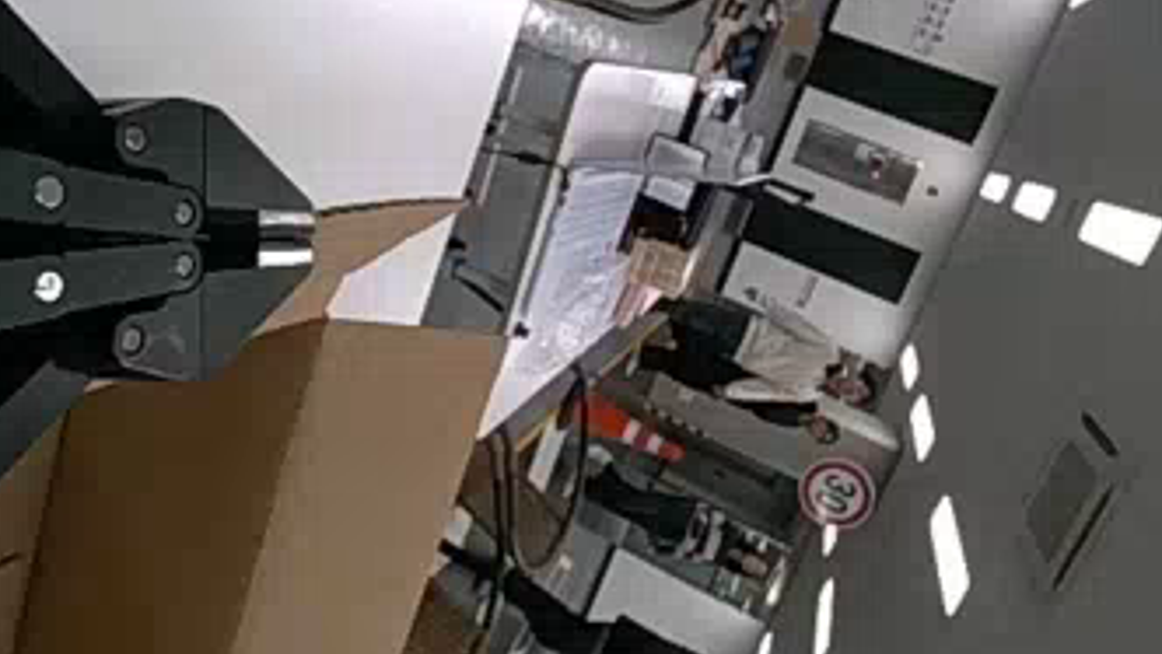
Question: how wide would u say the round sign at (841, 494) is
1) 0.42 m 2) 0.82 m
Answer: 1

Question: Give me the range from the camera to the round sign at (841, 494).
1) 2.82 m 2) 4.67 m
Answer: 2

